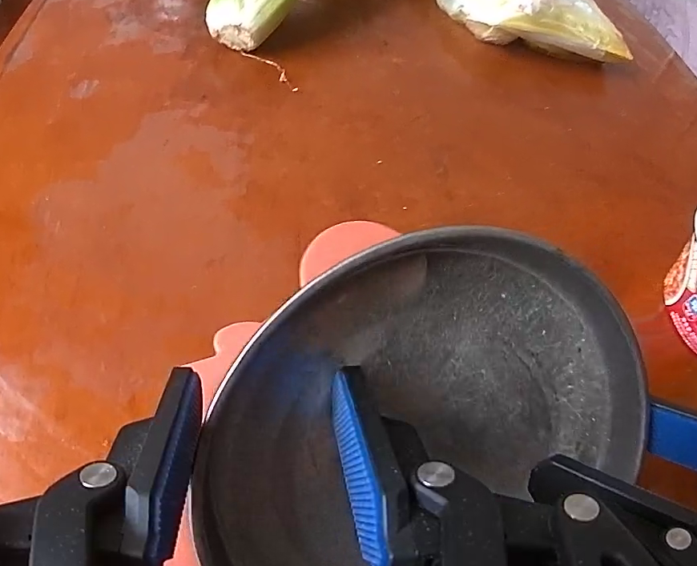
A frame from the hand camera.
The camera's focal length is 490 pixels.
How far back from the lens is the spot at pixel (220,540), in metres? approx. 0.109 metres
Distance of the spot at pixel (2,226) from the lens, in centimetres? approx. 19.5 centimetres
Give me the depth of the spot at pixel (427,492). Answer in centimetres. approx. 7.9 centimetres
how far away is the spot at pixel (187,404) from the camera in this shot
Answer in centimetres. approx. 10.0 centimetres
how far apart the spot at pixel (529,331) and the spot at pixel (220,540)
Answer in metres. approx. 0.104 metres
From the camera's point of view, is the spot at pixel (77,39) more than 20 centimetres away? yes
